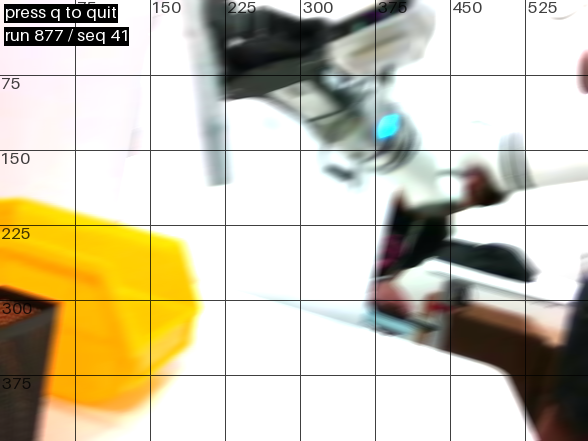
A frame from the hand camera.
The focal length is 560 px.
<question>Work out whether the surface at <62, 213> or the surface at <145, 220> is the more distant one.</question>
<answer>the surface at <145, 220></answer>
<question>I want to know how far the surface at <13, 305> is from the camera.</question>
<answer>34.9 cm</answer>
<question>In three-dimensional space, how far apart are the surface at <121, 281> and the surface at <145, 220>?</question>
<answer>33.8 cm</answer>
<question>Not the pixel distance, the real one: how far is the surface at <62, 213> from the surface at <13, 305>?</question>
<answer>22.9 cm</answer>
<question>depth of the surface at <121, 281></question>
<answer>55.1 cm</answer>
